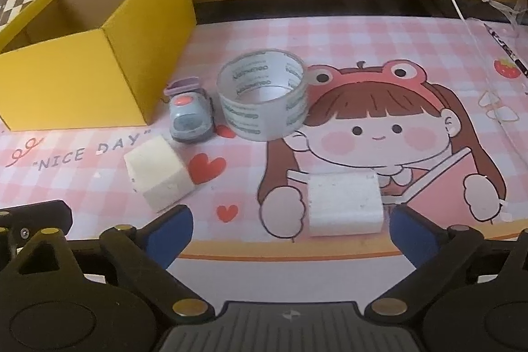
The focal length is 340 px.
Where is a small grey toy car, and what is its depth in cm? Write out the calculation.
Position in the image: (189, 116)
Edges: (169, 113), (213, 106)
Size in the image = sqrt((213 - 169)^2 + (113 - 106)^2) = 45 px
Real size: about 4.0 cm
Depth = focal length * real size / size in the image = 340 * 4.0 / 45 = 30.2 cm
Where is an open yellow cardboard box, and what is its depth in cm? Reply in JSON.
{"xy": [74, 81], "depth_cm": 28.4}
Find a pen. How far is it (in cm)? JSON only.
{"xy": [509, 51], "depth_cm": 36.8}
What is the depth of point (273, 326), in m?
0.052
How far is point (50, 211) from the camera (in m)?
0.131
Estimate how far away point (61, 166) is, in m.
0.299
